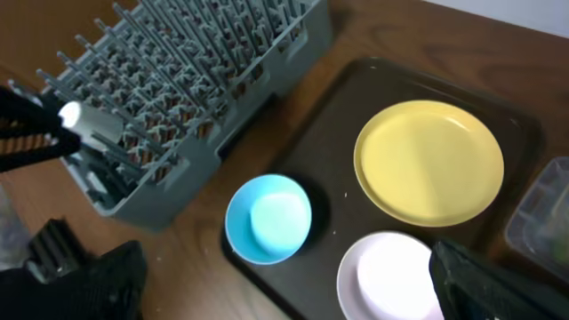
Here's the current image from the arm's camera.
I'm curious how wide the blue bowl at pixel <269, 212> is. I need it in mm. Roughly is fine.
120 millimeters.

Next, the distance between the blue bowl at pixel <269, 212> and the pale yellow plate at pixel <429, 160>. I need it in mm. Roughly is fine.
240 millimeters.

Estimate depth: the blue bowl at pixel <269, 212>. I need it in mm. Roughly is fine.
429 millimeters.

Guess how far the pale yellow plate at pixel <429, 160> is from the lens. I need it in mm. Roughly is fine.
403 millimeters.

